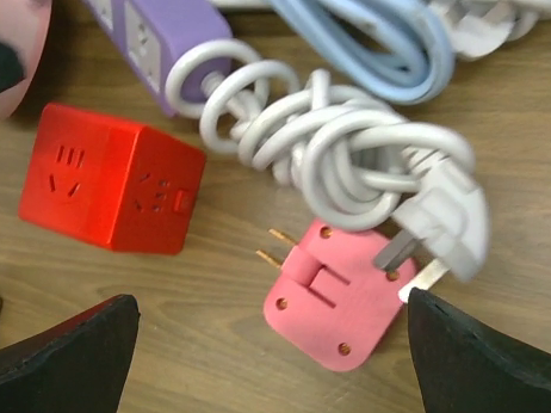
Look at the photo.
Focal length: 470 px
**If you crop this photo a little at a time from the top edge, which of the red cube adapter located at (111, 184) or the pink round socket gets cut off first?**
the pink round socket

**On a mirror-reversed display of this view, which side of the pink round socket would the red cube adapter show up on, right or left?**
left

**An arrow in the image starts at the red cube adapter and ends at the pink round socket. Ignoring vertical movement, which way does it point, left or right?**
left

